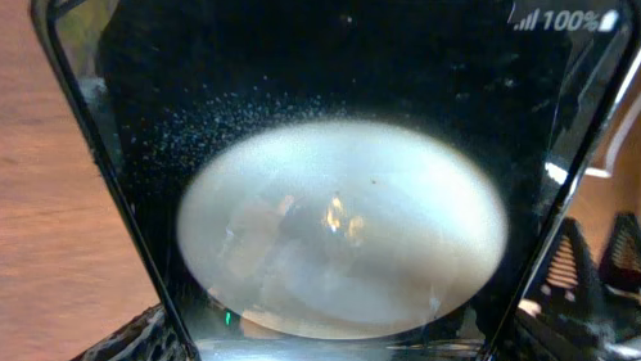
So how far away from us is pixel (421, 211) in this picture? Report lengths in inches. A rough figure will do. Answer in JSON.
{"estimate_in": 3}
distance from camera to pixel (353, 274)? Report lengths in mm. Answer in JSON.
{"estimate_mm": 77}
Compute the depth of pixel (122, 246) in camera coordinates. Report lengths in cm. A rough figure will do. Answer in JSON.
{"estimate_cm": 33}
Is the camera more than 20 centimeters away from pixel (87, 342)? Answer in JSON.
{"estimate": true}
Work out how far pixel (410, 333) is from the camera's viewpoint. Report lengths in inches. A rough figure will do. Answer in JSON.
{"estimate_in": 3}
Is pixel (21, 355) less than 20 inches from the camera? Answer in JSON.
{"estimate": true}
